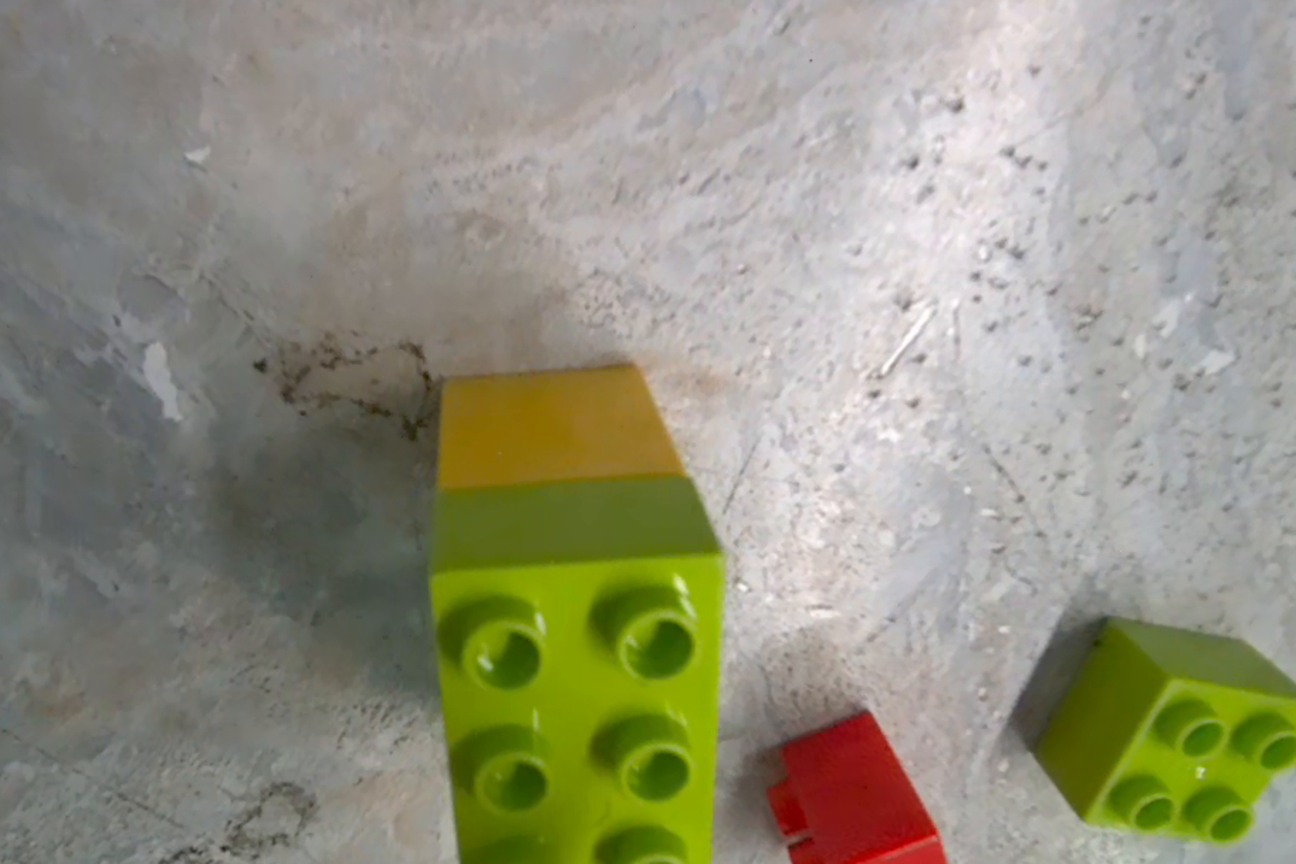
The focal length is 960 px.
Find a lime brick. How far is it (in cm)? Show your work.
Pixel: (1177, 727)
Edges: (1125, 828), (1233, 638)
Apparent size = √((1233 − 1125)² + (828 − 638)²) = 219 px
Actual size ≈ 4.0 cm
Distance = focal length × actual size / apparent size = 960 × 4.0 / 219 = 17.5 cm
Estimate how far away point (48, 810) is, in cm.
18.3
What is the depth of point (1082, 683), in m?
0.186
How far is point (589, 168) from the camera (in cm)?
13.6
